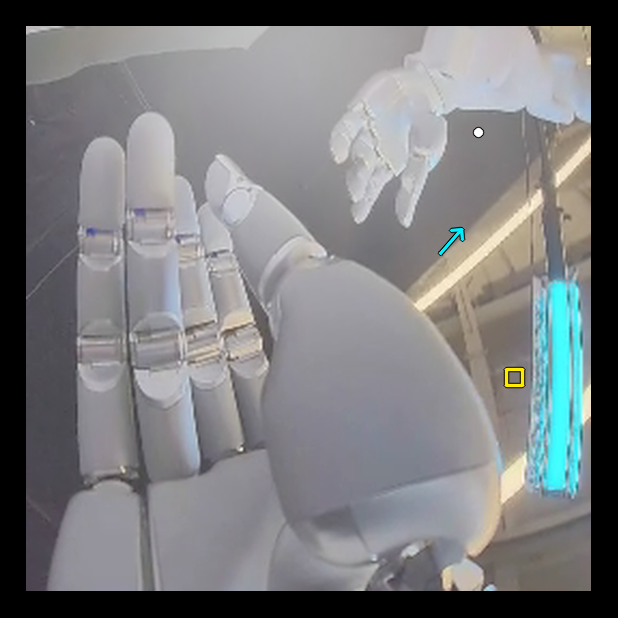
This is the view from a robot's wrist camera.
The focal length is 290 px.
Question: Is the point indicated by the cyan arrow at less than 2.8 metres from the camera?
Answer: Yep.

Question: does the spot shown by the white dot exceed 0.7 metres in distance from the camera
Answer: Yep.

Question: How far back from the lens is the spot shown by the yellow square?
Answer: The camera is 2.40 metres from the spot shown by the yellow square.

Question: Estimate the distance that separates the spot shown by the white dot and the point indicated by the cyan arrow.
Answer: About 0.39 metres apart.

